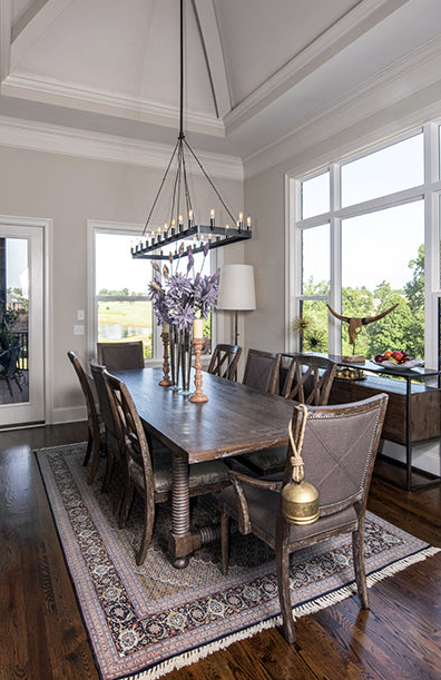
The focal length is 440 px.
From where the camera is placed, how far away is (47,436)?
15.1 feet

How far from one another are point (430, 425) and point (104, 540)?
7.80ft

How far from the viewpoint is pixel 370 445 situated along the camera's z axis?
180 centimetres

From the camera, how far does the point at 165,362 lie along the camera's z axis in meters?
3.50

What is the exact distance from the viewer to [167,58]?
4512 millimetres

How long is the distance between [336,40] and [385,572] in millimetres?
3742

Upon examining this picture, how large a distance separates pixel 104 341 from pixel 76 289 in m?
0.69

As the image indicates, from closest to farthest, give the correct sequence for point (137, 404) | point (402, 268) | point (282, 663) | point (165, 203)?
point (282, 663), point (137, 404), point (402, 268), point (165, 203)

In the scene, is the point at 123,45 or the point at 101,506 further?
the point at 123,45

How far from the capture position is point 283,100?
4.24m

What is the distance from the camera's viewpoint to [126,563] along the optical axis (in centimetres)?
230

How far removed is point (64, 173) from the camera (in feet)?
16.6

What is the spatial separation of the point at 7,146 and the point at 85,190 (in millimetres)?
873

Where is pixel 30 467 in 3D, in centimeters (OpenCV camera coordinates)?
(-158, 107, 373)

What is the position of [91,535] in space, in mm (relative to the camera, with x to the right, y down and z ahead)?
(-750, 1146, 2603)

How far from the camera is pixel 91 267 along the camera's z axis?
524cm

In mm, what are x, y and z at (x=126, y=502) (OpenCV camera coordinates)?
(-563, 977, 2668)

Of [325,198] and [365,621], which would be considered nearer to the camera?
[365,621]

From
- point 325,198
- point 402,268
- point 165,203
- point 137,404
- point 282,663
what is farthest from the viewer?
point 165,203

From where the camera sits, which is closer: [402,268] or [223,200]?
[402,268]

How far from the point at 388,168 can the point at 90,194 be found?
129 inches

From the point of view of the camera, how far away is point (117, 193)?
5.34 m

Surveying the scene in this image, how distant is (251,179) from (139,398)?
13.1 ft
